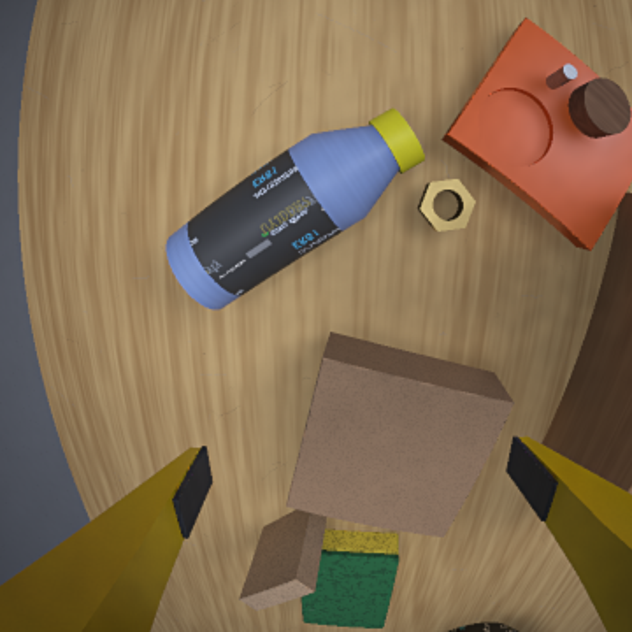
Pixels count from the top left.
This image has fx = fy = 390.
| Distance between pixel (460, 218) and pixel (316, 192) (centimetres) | 7.8 |
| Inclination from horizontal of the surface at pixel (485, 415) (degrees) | 0 |
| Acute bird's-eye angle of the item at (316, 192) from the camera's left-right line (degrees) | 33 |
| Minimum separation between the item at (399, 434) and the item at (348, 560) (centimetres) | 4.2 |
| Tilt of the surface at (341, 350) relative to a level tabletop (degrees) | 90 |
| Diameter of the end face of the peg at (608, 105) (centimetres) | 3.0 |
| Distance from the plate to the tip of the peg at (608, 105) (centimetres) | 1.8 |
